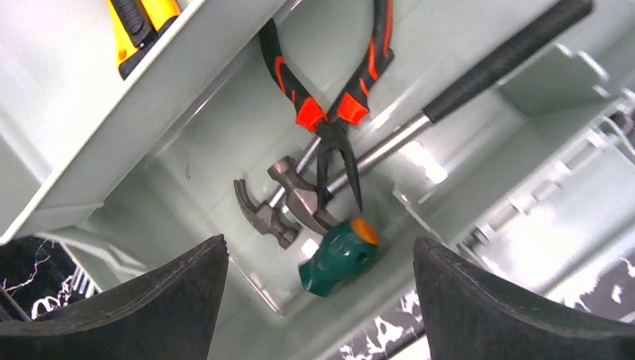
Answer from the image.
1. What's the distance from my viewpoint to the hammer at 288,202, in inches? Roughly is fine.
11 in.
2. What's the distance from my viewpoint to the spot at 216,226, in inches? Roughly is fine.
13 in.
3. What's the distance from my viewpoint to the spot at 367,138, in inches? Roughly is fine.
11 in.
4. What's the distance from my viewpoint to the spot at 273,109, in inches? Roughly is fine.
12 in.
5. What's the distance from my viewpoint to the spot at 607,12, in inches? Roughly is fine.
10 in.
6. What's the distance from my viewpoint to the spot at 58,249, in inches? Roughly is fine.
14 in.
